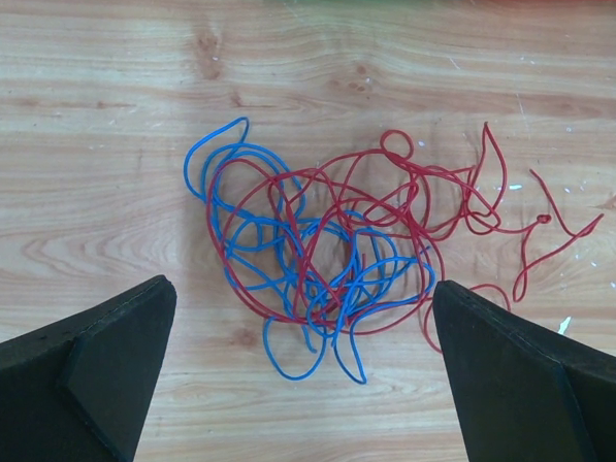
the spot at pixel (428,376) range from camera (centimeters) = 28.7
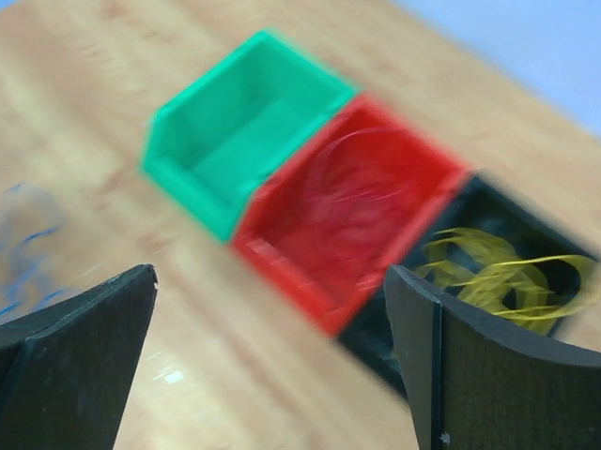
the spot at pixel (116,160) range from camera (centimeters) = 42.5
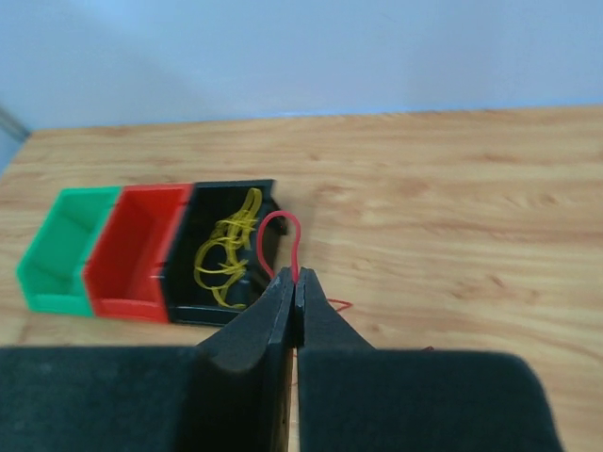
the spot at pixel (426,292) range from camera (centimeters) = 45.1
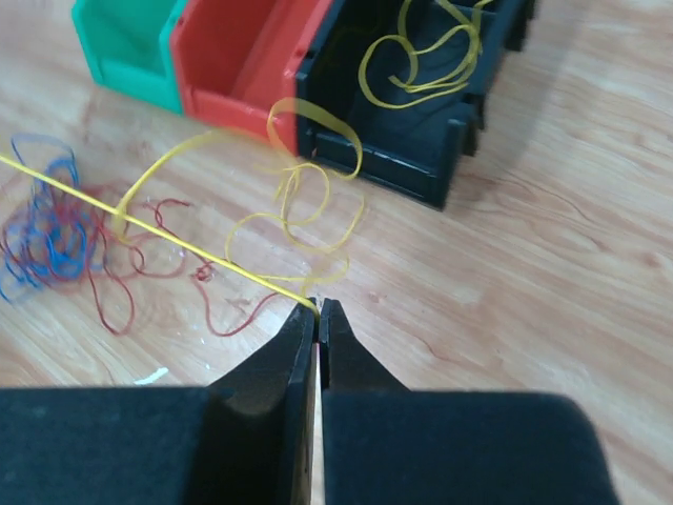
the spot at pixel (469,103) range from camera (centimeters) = 26.5
